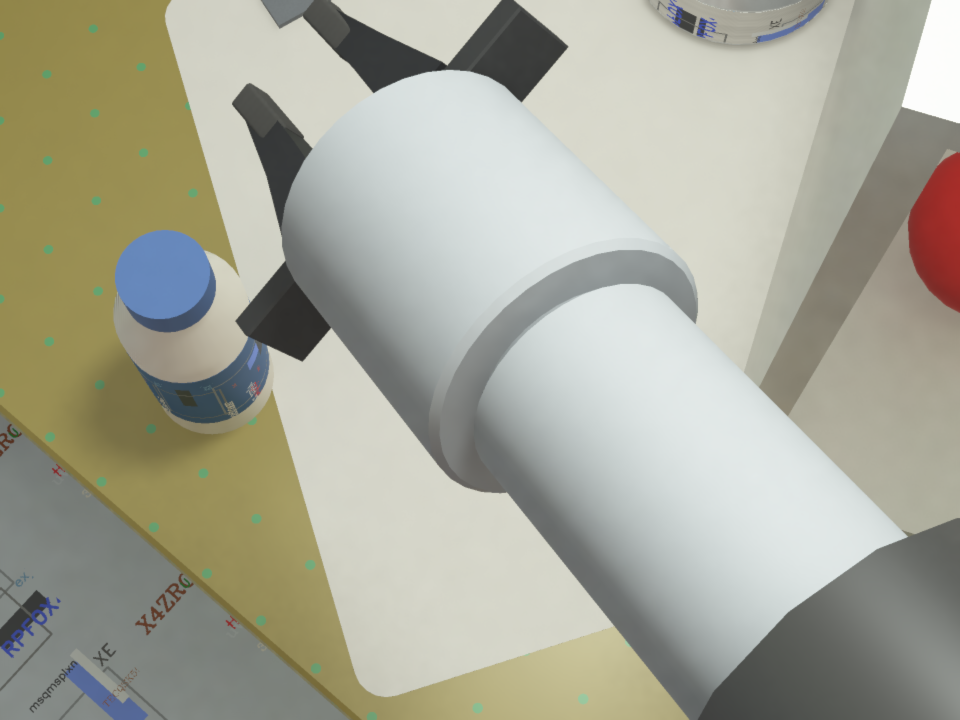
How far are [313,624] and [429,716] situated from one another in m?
0.053

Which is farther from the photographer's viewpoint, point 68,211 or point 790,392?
point 68,211

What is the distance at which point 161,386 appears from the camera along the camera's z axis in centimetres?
59.3

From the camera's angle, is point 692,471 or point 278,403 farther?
point 278,403

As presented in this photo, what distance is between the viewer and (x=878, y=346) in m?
0.642

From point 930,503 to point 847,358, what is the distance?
0.199 ft

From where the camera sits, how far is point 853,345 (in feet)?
2.106

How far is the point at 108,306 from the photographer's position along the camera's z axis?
66.1 cm

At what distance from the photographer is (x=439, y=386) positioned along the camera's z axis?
0.985ft

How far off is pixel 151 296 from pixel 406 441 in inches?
5.26

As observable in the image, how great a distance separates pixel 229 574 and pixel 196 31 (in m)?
0.221

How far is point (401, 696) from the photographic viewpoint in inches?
24.24

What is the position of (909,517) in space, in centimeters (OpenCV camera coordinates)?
(15.3, 5.6, 62.2)

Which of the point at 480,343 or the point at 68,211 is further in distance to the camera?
the point at 68,211

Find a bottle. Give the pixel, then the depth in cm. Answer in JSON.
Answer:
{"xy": [190, 333], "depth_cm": 56.1}

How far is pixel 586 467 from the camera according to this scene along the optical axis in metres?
0.281

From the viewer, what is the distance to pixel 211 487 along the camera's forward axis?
639mm

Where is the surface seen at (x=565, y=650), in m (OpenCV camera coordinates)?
(0.030, 0.104, 0.621)
